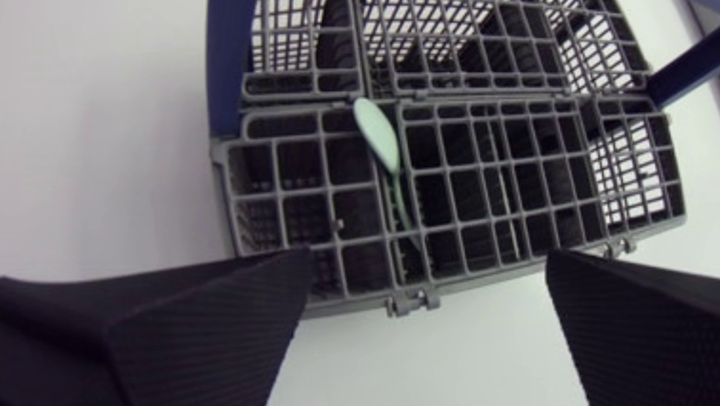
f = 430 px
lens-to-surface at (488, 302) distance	10.9 inches
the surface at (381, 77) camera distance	6.5 inches
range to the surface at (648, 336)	2.3 inches
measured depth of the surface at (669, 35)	14.8 inches
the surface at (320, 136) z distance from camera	6.0 inches
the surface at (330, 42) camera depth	6.6 inches
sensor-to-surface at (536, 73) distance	6.9 inches
